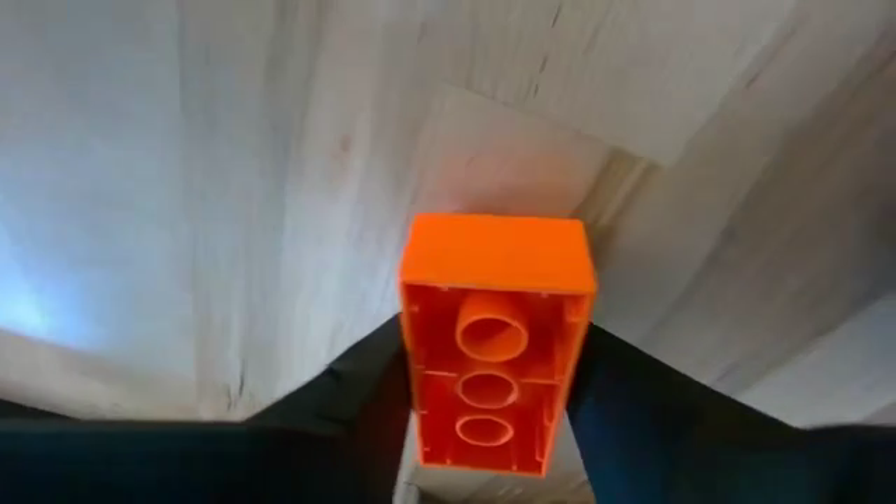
The distance between the lens and the orange block at (496, 282) is 3 inches.
